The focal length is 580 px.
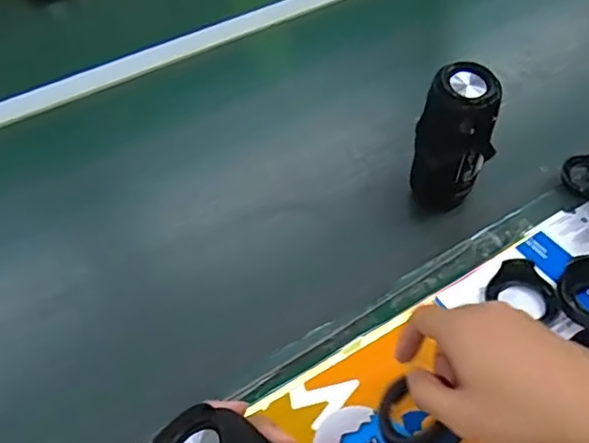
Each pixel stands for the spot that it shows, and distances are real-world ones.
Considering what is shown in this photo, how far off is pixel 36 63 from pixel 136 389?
746 millimetres

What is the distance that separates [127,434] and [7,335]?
0.164m

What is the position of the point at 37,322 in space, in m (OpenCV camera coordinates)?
(-0.267, 0.105, 0.607)

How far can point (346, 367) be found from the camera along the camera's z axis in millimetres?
496

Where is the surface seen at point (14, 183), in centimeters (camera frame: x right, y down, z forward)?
(-50.9, -6.9, 106.1)

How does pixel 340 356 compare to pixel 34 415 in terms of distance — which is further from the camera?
pixel 34 415

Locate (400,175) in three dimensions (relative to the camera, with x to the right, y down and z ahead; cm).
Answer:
(12.3, -5.4, 67.9)

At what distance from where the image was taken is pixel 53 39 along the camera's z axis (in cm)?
109.7

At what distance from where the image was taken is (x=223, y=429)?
0.327 meters

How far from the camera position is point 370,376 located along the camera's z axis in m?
0.486

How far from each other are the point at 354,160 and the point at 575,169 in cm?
24.4

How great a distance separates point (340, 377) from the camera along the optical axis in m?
0.490

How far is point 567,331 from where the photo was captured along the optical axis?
1.659 ft

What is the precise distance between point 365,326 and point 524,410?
19.7 cm

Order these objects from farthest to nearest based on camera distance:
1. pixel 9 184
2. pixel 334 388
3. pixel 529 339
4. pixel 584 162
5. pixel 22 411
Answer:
pixel 9 184 > pixel 584 162 > pixel 22 411 > pixel 334 388 > pixel 529 339

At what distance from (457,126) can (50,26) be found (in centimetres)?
86.0

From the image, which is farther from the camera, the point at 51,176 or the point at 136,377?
the point at 51,176

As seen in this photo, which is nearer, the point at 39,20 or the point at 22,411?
the point at 22,411

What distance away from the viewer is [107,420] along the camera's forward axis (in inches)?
24.65

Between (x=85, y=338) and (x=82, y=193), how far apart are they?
57.9 cm

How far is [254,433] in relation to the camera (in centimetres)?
34.3

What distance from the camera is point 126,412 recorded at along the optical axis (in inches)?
25.12

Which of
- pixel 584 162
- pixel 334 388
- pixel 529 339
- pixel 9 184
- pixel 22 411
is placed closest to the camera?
pixel 529 339
